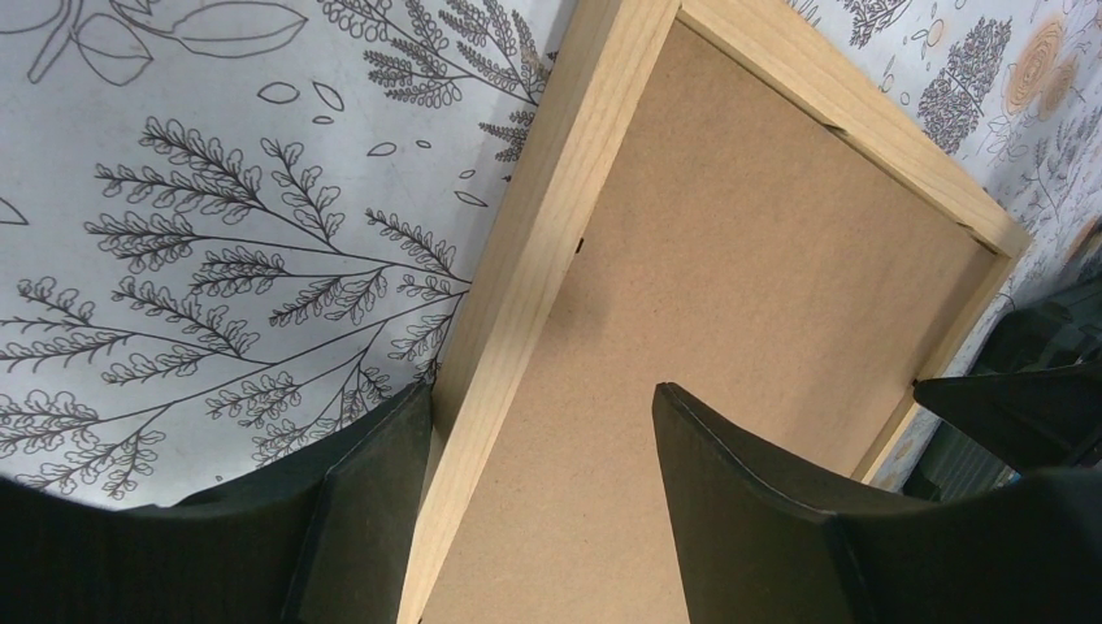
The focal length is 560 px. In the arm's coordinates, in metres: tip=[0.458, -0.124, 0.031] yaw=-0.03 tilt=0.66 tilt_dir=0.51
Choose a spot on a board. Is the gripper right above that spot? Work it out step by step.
Board: pixel (754, 260)
Spot straight below the gripper: (521, 364)
Gap right in the image ≈ 0.094 m
Gap up in the image ≈ 0.009 m
Image right, in the arm's axes = (cos(yaw), sin(yaw)) = (cos(-0.03), sin(-0.03)) = (1.000, -0.030)
Image up, in the arm's axes = (-sin(yaw), cos(yaw)) = (0.030, 1.000)
Move = gap right × image right + gap up × image up = 0.094 × (1.000, -0.030) + 0.009 × (0.030, 1.000) = (0.094, 0.006) m
Target = tip + move = (0.458, -0.124) + (0.094, 0.006) = (0.552, -0.118) m
Length of the move = √(0.094² + 0.006²) = 0.094 m
Lined up (within 0.02 m)? 0.094 ≥ 0.02, so no
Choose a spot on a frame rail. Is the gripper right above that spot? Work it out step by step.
Frame rail: pixel (520, 260)
Spot straight below the gripper: (521, 364)
Gap right in the image ≈ -0.003 m
Gap up in the image ≈ 0.036 m
Image right, in the arm's axes = (cos(yaw), sin(yaw)) = (cos(-0.03), sin(-0.03)) = (1.000, -0.030)
Image up, in the arm's axes = (-sin(yaw), cos(yaw)) = (0.030, 1.000)
Move = gap right × image right + gap up × image up = -0.003 × (1.000, -0.030) + 0.036 × (0.030, 1.000) = (-0.002, 0.036) m
Target = tip + move = (0.458, -0.124) + (-0.002, 0.036) = (0.456, -0.088) m
Length of the move = √((-0.002)² + 0.036²) = 0.036 m
Lined up (within 0.02 m)? 0.036 ≥ 0.02, so no
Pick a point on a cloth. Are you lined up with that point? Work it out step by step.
Cloth: pixel (195, 260)
Spot straight below the gripper: (521, 364)
Gap right in the image ≈ -0.067 m
Gap up in the image ≈ 0.048 m
Image right, in the arm's axes = (cos(yaw), sin(yaw)) = (cos(-0.03), sin(-0.03)) = (1.000, -0.030)
Image up, in the arm's axes = (-sin(yaw), cos(yaw)) = (0.030, 1.000)
Move = gap right × image right + gap up × image up = -0.067 × (1.000, -0.030) + 0.048 × (0.030, 1.000) = (-0.066, 0.050) m
Target = tip + move = (0.458, -0.124) + (-0.066, 0.050) = (0.392, -0.074) m
Length of the move = √((-0.066)² + 0.050²) = 0.083 m
Lined up (within 0.02 m)? 0.083 ≥ 0.02, so no
